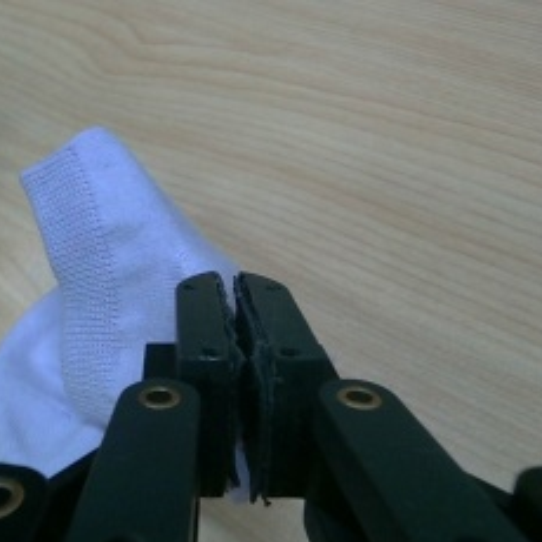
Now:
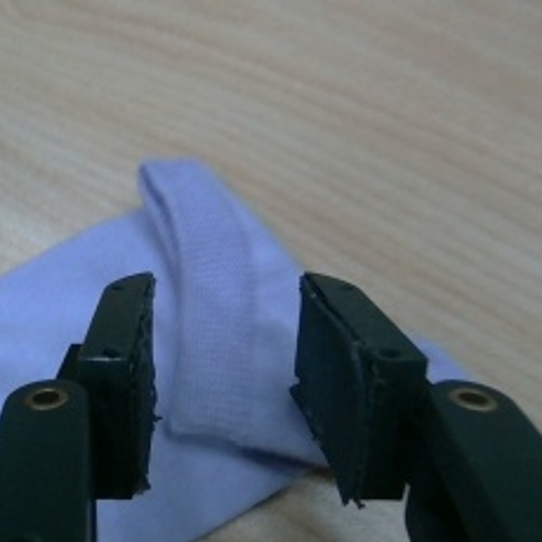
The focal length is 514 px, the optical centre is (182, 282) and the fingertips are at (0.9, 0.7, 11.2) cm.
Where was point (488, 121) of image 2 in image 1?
[505, 106]
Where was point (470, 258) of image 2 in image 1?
[499, 218]
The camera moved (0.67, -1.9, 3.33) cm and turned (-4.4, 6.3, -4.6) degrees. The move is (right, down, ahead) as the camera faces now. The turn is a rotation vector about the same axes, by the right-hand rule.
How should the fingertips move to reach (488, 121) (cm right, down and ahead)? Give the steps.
Match in image 1: (505, 106)
Lens distortion: small
With the camera's turn undone = (505, 106) rotated by (4.4, -6.3, 4.6) degrees = (452, 97)
Shift in x = 452 - 488 = -36 px
Pixels from centre = 452 - 182 = 270 px
Depth = (focal length * move right - pixels from centre * move ahead) / shift = (514 * 0.67 - 270 * 3.33) / (-36) = (344.38 - 899.1) / (-36) = -554.72 / (-36) = 15.4 cm
Right of the camera ≈ 9.3 cm
Down from the camera ≈ -4.9 cm
Offset = (right, down, depth) - fingertips = (9.3, -4.9, 15.4) - (0.9, 0.7, 11.2) = (8.4, -5.6, 4.2) cm
Would closing now pinch that exact spot? no
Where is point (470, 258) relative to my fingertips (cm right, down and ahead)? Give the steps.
Match in image 1: (499, 218)
Lens distortion: small
With the camera's turn undone = (499, 218) rotated by (4.4, -6.3, 4.6) degrees = (434, 205)
Shift in y = 205 - 258 = -53 px
Pixels from centre = 205 - 282 = -77 px
Depth = (focal length * move down - pixels from centre * move ahead) / shift = (514 * (-1.9) - (-77) * 3.33) / (-53) = (-976.6 - (-256.41)) / (-53) = -720.19 / (-53) = 13.6 cm
Right of the camera = (x - centre x) * depth / focal length = (470 - 182) * 13.6 / 514 = 7.6 cm
Down from the camera = (y - centre y) * depth / focal length = (258 - 282) * 13.6 / 514 = -0.6 cm
Offset = (right, down, depth) - fingertips = (7.6, -0.6, 13.6) - (0.9, 0.7, 11.2) = (6.7, -1.3, 2.4) cm
Would closing now pinch that exact spot? no
